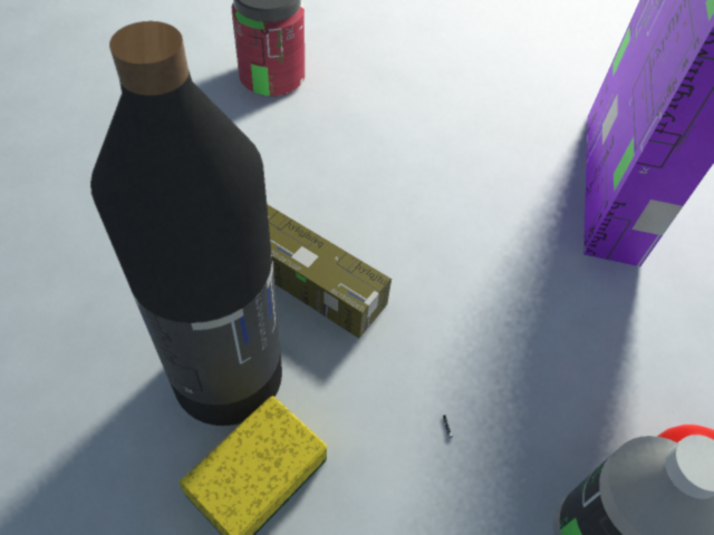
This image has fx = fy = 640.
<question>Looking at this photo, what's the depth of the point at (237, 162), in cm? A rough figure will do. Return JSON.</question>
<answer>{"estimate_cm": 31}</answer>
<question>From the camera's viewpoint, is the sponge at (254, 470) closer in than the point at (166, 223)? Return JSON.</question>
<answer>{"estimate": false}</answer>
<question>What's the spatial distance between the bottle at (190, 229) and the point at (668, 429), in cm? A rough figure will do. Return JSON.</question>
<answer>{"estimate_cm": 37}</answer>
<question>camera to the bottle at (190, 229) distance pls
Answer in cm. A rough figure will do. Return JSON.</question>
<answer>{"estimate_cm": 30}</answer>
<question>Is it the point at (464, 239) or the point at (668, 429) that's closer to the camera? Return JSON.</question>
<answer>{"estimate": "point at (668, 429)"}</answer>
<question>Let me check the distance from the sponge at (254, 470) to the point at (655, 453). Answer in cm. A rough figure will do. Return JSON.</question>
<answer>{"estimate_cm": 26}</answer>
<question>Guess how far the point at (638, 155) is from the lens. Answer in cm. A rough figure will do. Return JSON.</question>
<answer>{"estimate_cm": 51}</answer>
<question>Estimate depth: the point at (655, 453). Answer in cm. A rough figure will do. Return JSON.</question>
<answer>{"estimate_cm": 36}</answer>
